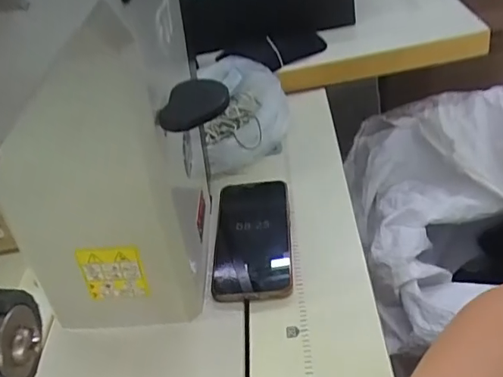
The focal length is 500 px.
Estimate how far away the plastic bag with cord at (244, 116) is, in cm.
63.7
